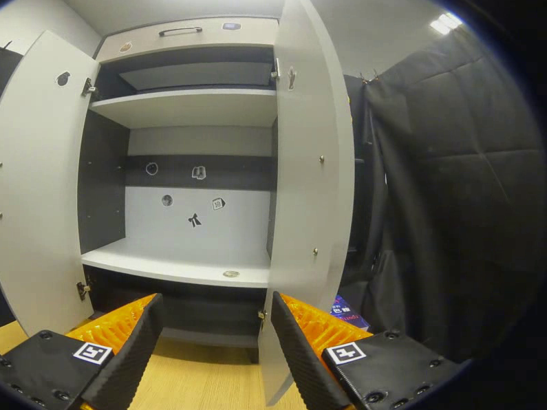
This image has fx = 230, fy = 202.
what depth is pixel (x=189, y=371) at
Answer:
38.0 centimetres
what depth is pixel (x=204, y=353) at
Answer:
46.8 centimetres
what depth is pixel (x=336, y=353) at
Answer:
7.0 centimetres
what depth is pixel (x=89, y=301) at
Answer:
36.8 centimetres
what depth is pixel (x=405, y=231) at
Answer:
90.0 centimetres
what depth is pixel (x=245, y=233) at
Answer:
71.0 centimetres
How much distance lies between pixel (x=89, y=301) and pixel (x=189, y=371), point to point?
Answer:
33.8 centimetres
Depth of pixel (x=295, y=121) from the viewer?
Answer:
30.2 centimetres
